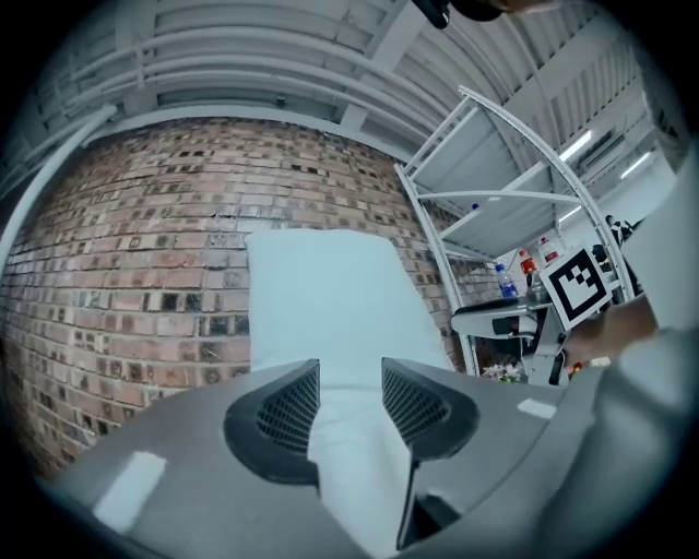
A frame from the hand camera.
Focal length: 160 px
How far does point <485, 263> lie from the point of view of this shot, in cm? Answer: 113.4 cm
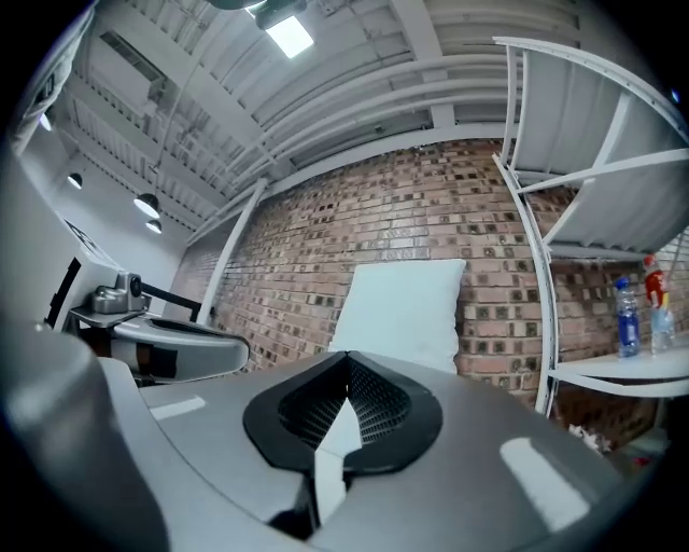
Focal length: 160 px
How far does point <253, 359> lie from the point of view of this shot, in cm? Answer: 89.9 cm
